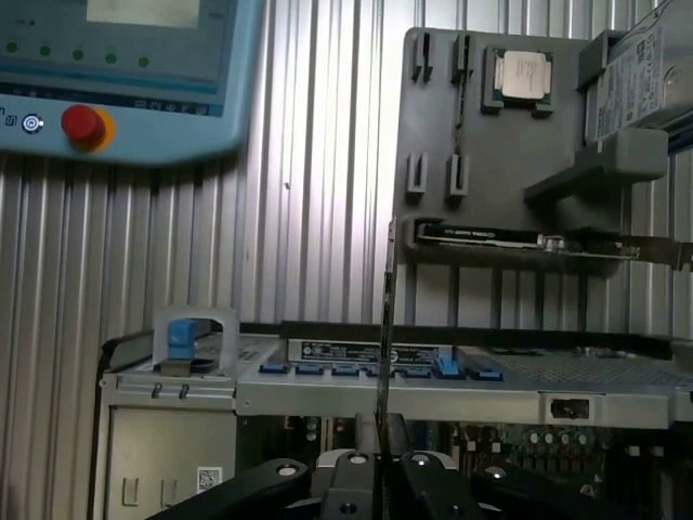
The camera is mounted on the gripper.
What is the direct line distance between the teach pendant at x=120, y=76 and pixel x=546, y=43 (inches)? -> 15.0
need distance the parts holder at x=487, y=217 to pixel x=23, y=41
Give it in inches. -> 17.1
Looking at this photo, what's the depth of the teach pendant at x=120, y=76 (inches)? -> 14.3
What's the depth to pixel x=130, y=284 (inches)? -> 15.3
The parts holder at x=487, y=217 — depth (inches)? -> 15.1
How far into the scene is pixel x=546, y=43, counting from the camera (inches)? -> 15.3
